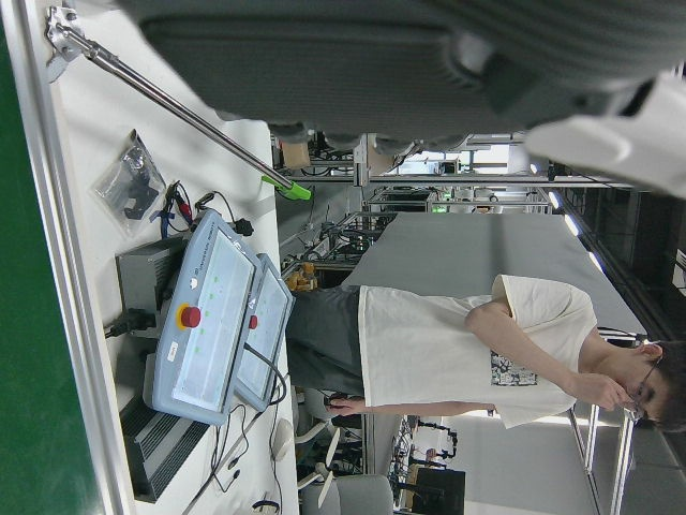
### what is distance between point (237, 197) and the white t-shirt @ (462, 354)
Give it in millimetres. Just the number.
697

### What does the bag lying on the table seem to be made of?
It seems to be made of clear plastic.

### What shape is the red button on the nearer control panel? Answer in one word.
Round

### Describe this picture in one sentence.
A sideways view of a workshop shows a person in a pale t-shirt standing beyond a white table that holds two control panels with screens, some cables and a clear plastic bag.

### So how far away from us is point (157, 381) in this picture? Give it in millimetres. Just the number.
645

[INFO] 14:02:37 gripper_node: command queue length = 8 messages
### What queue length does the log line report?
The log line reports a queue length of 8 messages.

